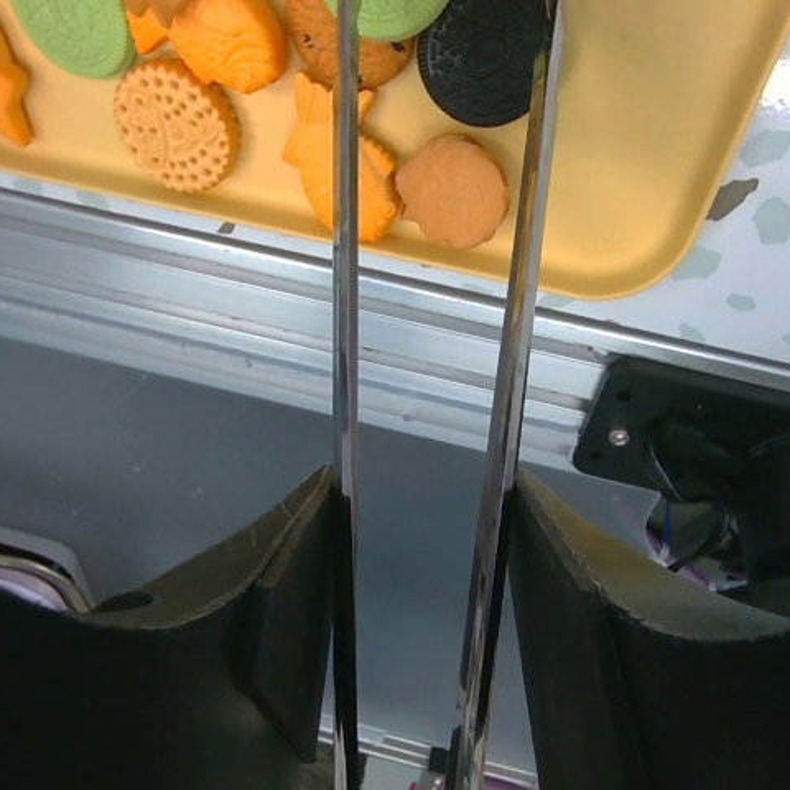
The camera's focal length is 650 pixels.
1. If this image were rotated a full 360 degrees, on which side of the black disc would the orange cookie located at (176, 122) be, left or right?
left
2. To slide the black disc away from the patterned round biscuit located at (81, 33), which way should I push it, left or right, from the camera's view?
right
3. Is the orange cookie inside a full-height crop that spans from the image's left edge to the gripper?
yes
